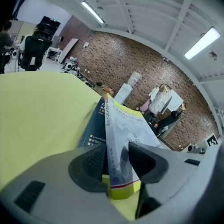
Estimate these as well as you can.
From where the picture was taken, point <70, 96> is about 8.5 inches away.
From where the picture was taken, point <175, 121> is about 41.6 inches away.
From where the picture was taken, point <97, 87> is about 80.4 inches away.
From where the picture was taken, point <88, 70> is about 101.7 inches away.
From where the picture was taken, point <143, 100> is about 83.8 inches away.
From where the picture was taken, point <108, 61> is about 85.9 inches away.
